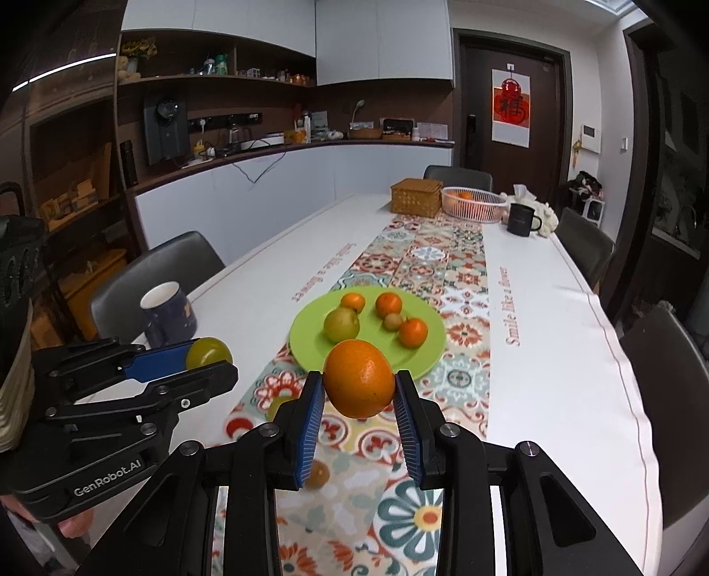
Input: How far is pixel (376, 515) from where the picture was taken?
Output: 19.3 centimetres
Input: Please compute the straight-line distance between pixel (345, 459) and the plate at (432, 355).
Output: 16.8 centimetres
Input: Depth order question: does pixel (331, 124) come after the plate at (432, 355) going away from the camera?
Output: yes
Input: What depth does the camera see pixel (345, 459) at?
Output: 24.4 centimetres
Input: What's the z-distance of pixel (449, 210) from the camera?
Output: 89.3 centimetres
Input: Can you tell how far pixel (173, 323) is from the camera?
Output: 35.7 centimetres
